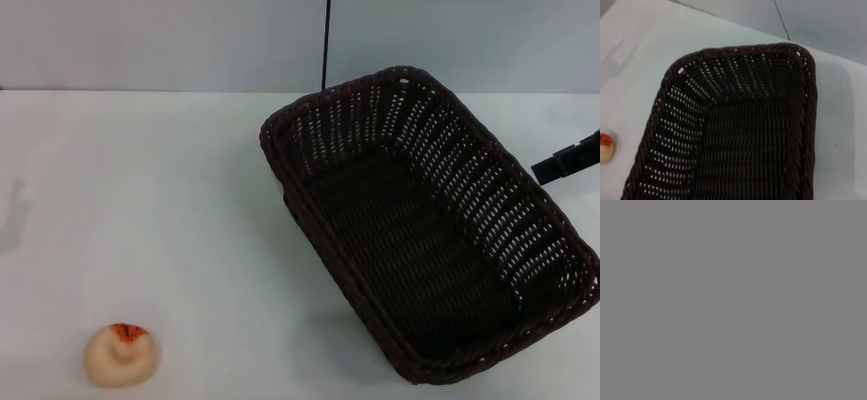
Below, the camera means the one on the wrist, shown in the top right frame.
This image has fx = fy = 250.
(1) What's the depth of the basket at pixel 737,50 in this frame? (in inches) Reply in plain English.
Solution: The range from the camera to the basket at pixel 737,50 is 12.7 in.
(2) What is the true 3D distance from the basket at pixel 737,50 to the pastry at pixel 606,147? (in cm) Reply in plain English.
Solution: The straight-line distance between the basket at pixel 737,50 and the pastry at pixel 606,147 is 29.7 cm.
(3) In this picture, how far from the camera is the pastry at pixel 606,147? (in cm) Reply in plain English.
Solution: From the lens, the pastry at pixel 606,147 is about 44.5 cm away.
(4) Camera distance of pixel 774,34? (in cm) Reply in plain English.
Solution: The estimated depth of pixel 774,34 from the camera is 43.0 cm.
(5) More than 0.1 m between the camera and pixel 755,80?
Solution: Yes
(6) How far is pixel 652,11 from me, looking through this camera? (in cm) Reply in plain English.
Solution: From where the picture was taken, pixel 652,11 is about 63.2 cm away.
